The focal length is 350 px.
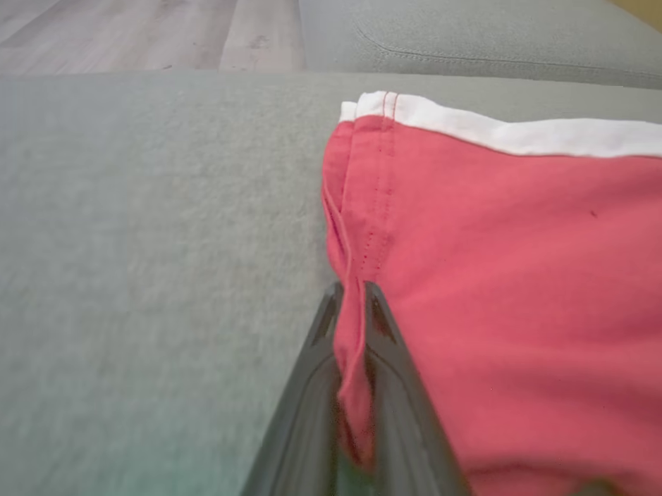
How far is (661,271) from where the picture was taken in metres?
0.10

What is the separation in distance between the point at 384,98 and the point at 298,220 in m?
0.08

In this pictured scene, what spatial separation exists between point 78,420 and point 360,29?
47.4 cm

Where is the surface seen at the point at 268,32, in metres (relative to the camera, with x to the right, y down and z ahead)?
(-0.228, -0.788, 1.301)

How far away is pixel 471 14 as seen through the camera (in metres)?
0.42

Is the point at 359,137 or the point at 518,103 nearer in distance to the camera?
the point at 359,137

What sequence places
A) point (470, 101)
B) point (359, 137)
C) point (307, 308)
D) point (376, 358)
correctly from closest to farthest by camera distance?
point (376, 358)
point (307, 308)
point (359, 137)
point (470, 101)

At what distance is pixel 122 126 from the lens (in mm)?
168

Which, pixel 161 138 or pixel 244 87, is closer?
pixel 161 138

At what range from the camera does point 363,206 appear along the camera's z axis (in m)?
0.13

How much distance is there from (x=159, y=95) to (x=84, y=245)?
110 mm

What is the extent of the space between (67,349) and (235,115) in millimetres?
127

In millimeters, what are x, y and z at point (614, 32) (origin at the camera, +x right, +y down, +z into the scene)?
(376, -289, 430)

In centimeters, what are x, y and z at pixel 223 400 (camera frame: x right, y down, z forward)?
(-2.7, 3.8, 8.5)

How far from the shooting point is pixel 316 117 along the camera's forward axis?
177mm

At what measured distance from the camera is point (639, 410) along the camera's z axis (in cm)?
8.0

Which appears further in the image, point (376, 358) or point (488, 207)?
point (488, 207)

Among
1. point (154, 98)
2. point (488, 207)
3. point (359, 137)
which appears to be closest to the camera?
point (488, 207)

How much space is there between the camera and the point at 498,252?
0.379ft

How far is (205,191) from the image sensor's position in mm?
136

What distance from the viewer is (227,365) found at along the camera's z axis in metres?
0.09

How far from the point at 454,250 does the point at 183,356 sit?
0.09 metres

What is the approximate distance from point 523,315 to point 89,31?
1.62 meters
